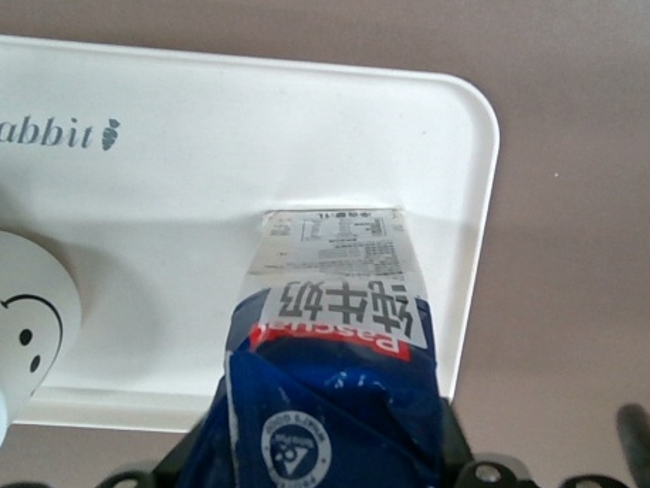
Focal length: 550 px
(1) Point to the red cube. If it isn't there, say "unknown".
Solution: unknown
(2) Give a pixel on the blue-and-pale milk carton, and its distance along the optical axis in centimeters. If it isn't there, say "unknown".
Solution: column 331, row 376, 13.7 centimetres
